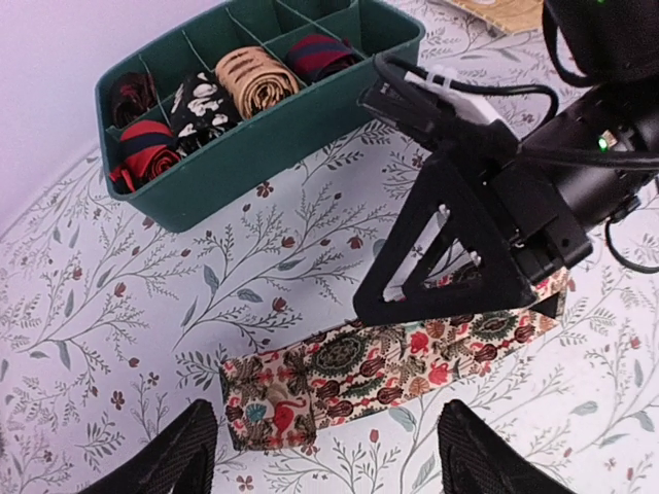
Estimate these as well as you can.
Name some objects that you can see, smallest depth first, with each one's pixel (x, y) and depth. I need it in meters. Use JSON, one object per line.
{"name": "rolled necktie", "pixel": [282, 397], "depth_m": 0.185}
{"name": "rolled necktie", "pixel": [202, 110], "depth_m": 0.246}
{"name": "rolled necktie", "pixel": [146, 151], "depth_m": 0.260}
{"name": "rolled necktie", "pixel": [316, 57], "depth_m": 0.264}
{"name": "rolled necktie", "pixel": [256, 82], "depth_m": 0.270}
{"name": "green storage box", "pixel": [270, 143], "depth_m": 0.276}
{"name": "rolled necktie", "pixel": [132, 95], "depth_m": 0.304}

